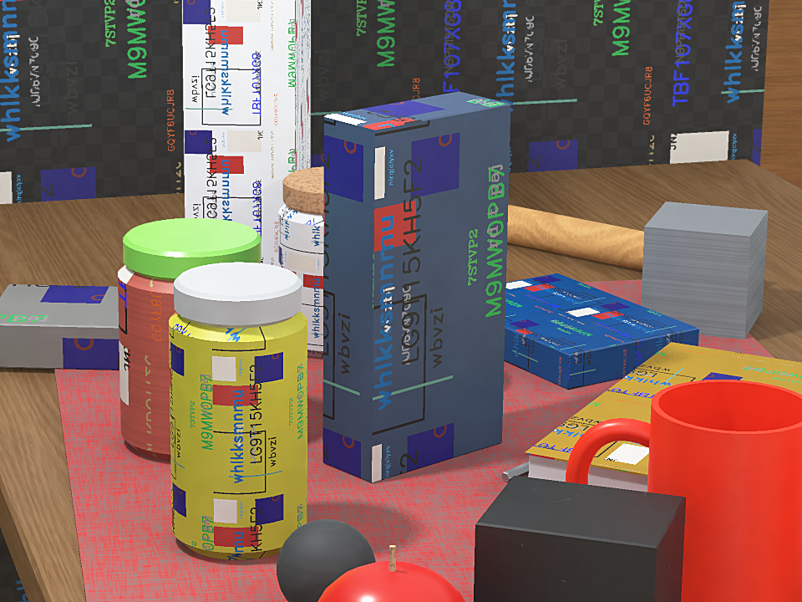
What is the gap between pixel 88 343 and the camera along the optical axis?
4.529ft

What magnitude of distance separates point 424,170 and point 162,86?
1.945 feet

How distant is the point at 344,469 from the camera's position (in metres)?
1.235

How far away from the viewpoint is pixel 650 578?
97.9 centimetres

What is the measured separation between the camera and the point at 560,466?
1.175 meters

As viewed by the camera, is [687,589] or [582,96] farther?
[582,96]

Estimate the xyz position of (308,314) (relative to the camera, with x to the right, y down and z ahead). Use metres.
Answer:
(-0.052, 0.008, 1.400)

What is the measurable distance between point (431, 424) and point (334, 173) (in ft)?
0.455

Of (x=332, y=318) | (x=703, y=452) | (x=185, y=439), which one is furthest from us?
(x=332, y=318)

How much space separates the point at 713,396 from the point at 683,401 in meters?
0.014

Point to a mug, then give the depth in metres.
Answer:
[723,483], 1.038 metres

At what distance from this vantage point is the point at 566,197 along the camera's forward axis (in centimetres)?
178.3

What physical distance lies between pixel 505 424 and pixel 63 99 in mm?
559

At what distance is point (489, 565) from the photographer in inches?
39.33

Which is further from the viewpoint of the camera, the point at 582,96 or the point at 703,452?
the point at 582,96

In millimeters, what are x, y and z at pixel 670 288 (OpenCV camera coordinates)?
(159, -8, 1460)

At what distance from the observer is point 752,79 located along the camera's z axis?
188.7 cm

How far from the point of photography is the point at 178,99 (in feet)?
5.778
